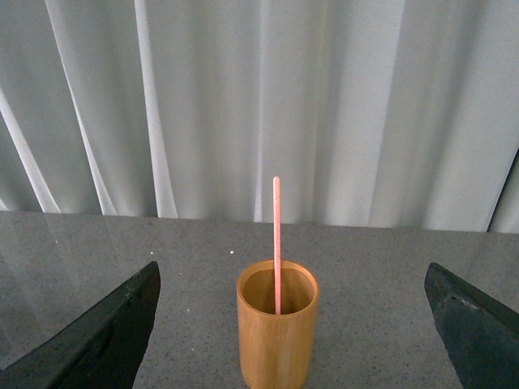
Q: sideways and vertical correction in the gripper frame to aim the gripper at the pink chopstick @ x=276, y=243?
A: Right by 0.009 m / down by 0.143 m.
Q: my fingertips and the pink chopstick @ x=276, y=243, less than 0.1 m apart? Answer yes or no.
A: No.
